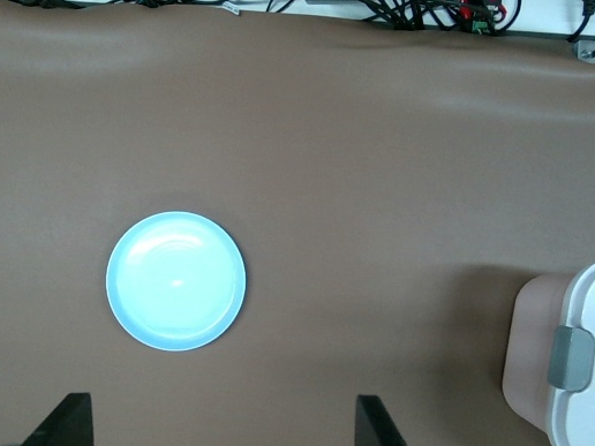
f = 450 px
**Question:** I'm curious how wide the blue plate at pixel (174,269) is.
**Answer:** 18.5 cm

